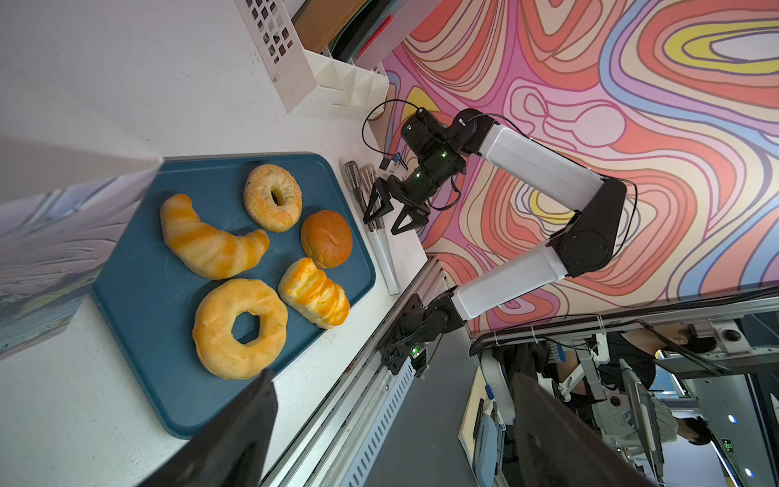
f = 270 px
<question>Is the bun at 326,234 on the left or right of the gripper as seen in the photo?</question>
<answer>left</answer>
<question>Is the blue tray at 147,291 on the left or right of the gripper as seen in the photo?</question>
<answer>left</answer>
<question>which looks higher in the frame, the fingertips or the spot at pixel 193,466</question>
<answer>the fingertips</answer>
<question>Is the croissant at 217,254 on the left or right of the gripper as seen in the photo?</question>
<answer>left</answer>
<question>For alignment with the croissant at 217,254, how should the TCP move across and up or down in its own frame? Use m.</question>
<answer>0.188 to the left and 0.059 down</answer>
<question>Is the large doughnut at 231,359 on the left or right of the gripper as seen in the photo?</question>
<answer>left</answer>
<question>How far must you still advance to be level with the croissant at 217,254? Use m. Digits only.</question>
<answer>0.196</answer>
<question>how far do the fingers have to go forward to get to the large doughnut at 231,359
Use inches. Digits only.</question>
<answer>5.6</answer>
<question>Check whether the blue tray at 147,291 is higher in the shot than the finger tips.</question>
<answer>yes</answer>
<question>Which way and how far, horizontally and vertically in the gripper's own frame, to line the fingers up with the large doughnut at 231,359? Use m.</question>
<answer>0.168 to the left and 0.146 down</answer>
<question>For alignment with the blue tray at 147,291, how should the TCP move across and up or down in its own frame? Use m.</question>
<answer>0.241 to the left and 0.076 down</answer>
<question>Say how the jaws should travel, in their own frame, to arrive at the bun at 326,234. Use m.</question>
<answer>0.103 to the left, 0.101 down and 0.332 forward</answer>
